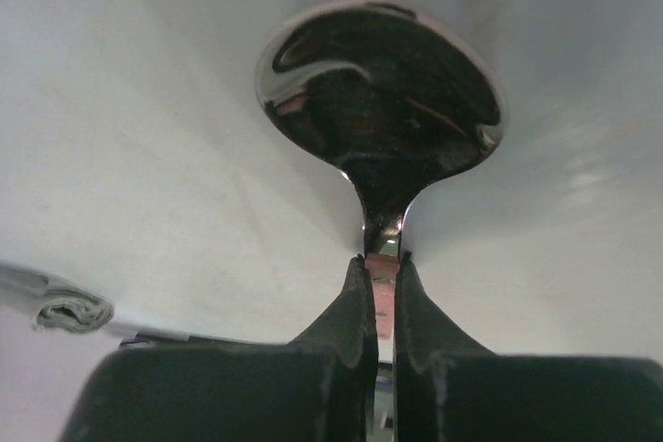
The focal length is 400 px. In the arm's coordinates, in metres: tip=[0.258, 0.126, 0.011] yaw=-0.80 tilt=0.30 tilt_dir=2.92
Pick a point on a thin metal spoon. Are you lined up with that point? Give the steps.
Thin metal spoon: at (377, 94)
Going straight down, the gripper lands at: (388, 257)
Error right in the picture ≈ -0.002 m
Error up in the picture ≈ 0.080 m
Picture right, in the arm's axes = (cos(yaw), sin(yaw)) = (cos(-0.80), sin(-0.80)) = (0.697, -0.717)
Picture up, in the arm's axes = (-sin(yaw), cos(yaw)) = (0.717, 0.697)
Move = error right × picture right + error up × picture up = -0.002 × (0.697, -0.717) + 0.080 × (0.717, 0.697) = (0.056, 0.057) m
Target = tip + move = (0.258, 0.126) + (0.056, 0.057) = (0.314, 0.183) m
Length of the move = √(0.056² + 0.057²) = 0.080 m
Lined up (within 0.02 m)? 0.080 ≥ 0.02, so no
